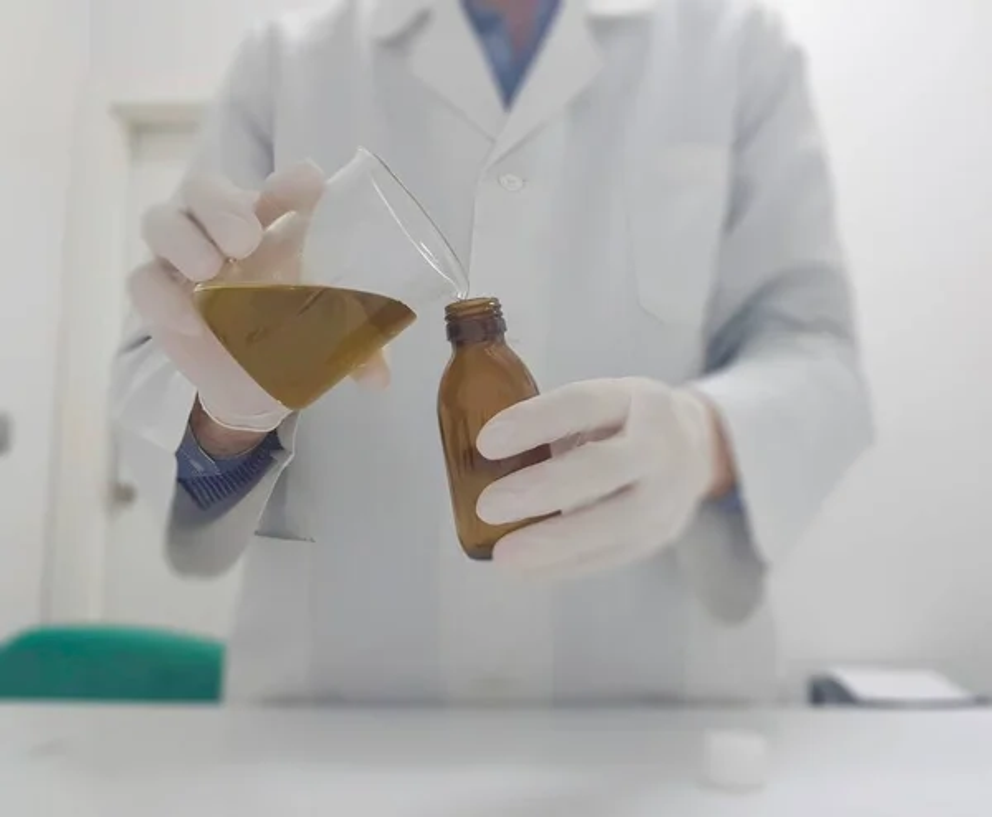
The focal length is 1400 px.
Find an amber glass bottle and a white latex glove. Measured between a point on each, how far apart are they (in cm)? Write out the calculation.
Amber glass bottle: pixel (472, 410), depth ~ 60.9 cm
White latex glove: pixel (200, 258), depth ~ 62.1 cm
Gap in the image plane ~ 13.8 cm
Depth gap = 62.1 - 60.9 = 1.2 cm
Straight-line distance = sqrt(gap in the image plane**2 + depth gap**2) = sqrt(13.8**2 + 1.2**2) = 13.9 cm
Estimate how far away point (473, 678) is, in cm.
78.5
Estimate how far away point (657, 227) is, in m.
0.772
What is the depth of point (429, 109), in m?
0.789
